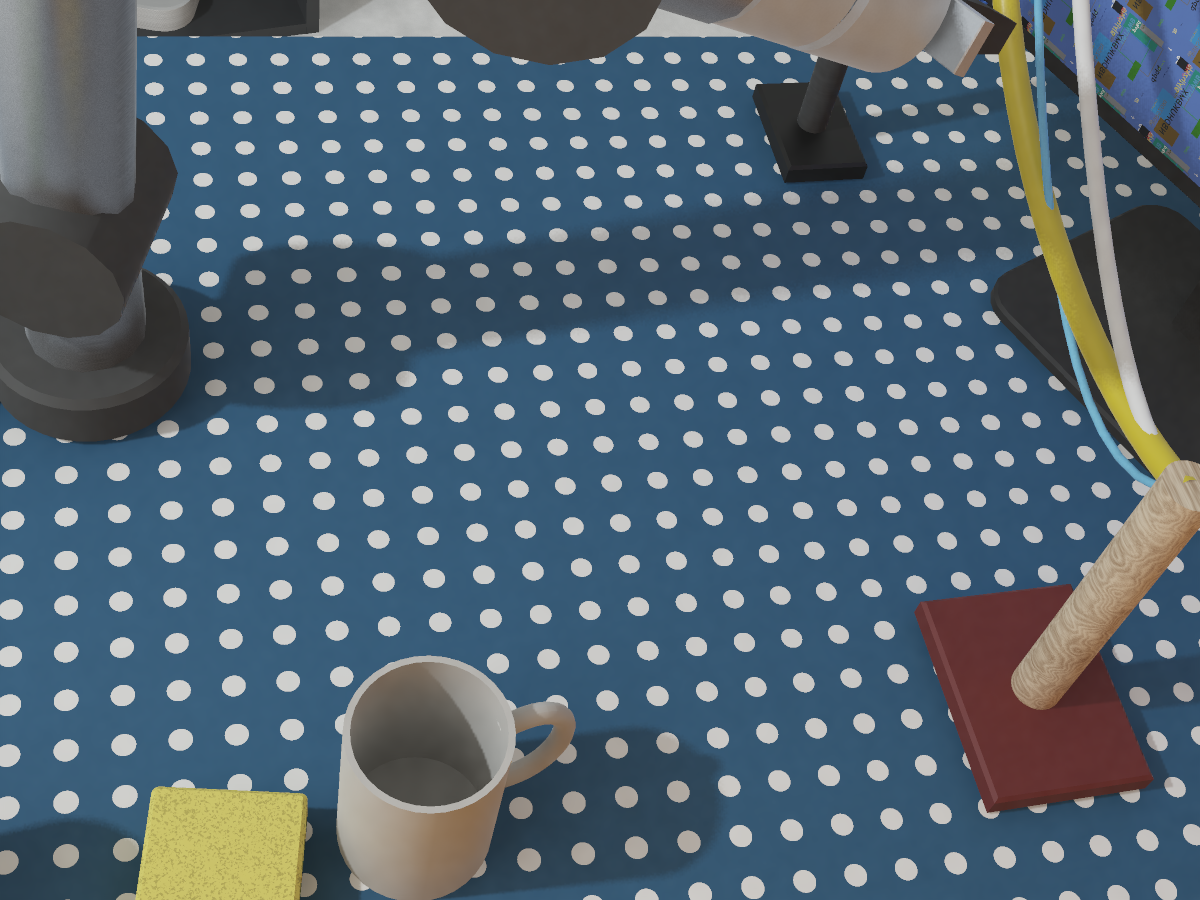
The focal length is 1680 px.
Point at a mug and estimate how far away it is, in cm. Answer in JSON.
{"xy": [431, 760], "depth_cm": 79.7}
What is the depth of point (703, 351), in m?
0.975
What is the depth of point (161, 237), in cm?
96.2
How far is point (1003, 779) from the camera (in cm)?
82.6
